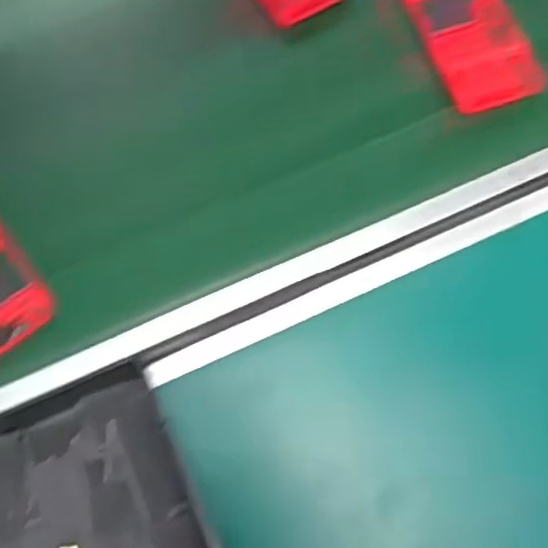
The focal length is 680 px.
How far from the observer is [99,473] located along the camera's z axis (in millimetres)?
370

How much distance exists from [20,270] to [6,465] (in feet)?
0.403

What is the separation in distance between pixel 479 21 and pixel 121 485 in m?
0.390

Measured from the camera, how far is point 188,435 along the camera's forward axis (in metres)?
0.516

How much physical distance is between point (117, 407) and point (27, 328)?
9.6cm

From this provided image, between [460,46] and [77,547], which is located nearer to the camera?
[77,547]

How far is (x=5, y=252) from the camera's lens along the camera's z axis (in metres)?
0.422

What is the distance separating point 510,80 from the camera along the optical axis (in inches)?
18.76

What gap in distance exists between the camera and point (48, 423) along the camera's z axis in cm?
37.9

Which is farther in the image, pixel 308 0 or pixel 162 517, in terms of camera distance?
pixel 308 0

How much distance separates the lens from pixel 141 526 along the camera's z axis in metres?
0.355

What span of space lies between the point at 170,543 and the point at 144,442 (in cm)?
5.4

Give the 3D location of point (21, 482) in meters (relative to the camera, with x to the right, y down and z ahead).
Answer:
(-0.143, 0.118, 0.375)

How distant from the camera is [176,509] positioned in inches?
14.21

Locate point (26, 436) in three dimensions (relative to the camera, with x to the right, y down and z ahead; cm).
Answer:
(-14.0, 9.2, 37.6)

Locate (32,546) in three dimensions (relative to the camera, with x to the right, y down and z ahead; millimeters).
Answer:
(-133, 151, 366)

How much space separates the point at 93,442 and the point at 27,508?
5.1 cm

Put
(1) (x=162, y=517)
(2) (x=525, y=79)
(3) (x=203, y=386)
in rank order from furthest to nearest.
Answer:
1. (3) (x=203, y=386)
2. (2) (x=525, y=79)
3. (1) (x=162, y=517)

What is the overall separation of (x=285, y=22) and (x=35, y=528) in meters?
0.372

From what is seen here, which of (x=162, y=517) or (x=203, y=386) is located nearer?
(x=162, y=517)

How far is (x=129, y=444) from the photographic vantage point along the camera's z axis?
368 millimetres

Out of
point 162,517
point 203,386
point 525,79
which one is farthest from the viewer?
point 203,386

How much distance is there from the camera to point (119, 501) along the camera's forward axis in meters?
0.358
